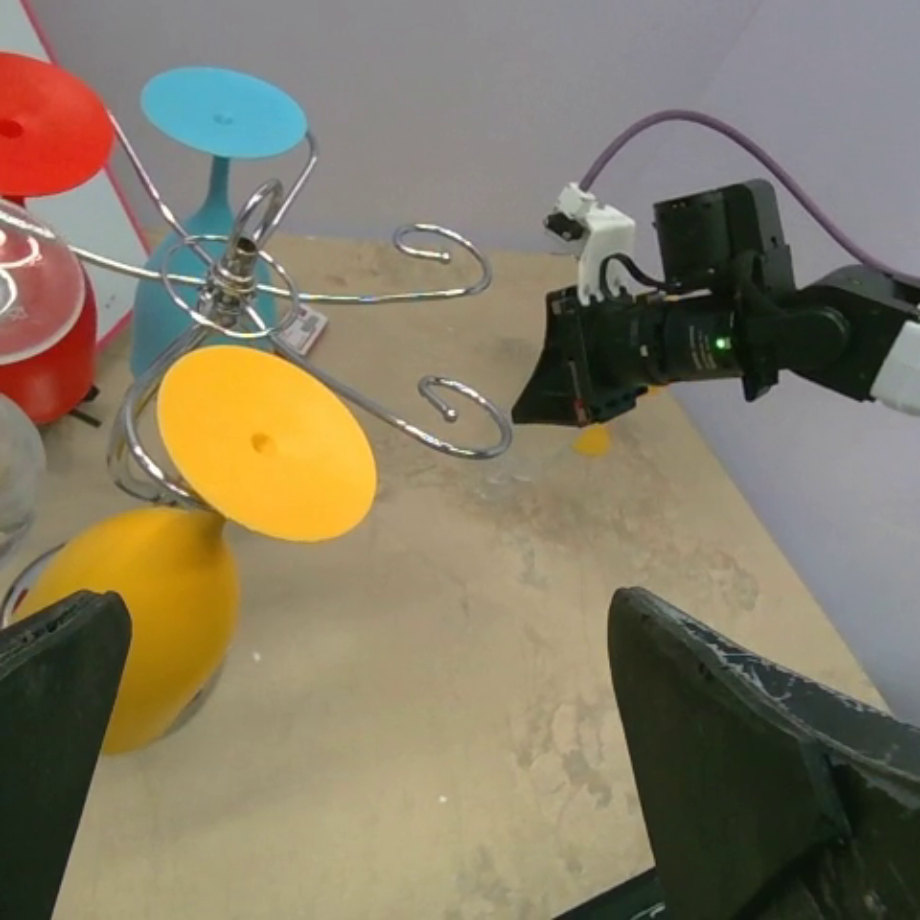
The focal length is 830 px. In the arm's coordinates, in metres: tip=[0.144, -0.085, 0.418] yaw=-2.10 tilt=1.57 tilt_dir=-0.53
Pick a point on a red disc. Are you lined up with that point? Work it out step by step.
Red disc: at (2, 119)
Spot straight below the gripper: below the picture
Offset right in the picture ≈ -0.130 m
Offset up in the picture ≈ 0.225 m
Picture right, in the arm's axes = (cos(yaw), sin(yaw)) = (cos(-2.10), sin(-2.10)) = (-0.505, -0.863)
Picture up, in the arm's axes = (-sin(yaw), cos(yaw)) = (0.863, -0.505)
Move = offset right · picture right + offset up · picture up = -0.130 · (-0.505, -0.863) + 0.225 · (0.863, -0.505) = (0.260, -0.001) m
New position = tip + move = (0.144, -0.085) + (0.260, -0.001) = (0.404, -0.086) m
Distance to move = √(0.260² + (-0.001)²) = 0.260 m
Lined up (within 0.02 m)? 0.260 ≥ 0.02, so no
